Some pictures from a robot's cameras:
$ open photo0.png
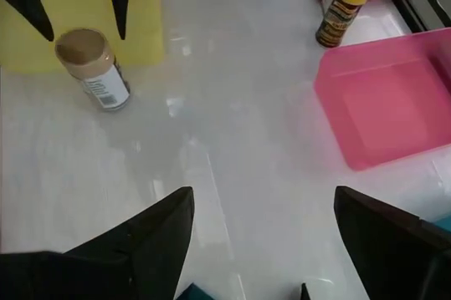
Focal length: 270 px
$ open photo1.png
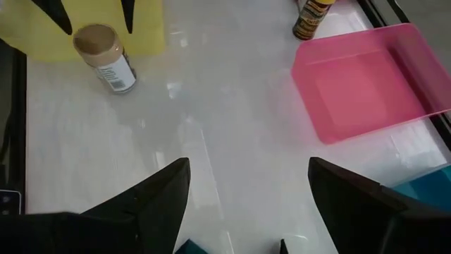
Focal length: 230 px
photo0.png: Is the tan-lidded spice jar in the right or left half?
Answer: left
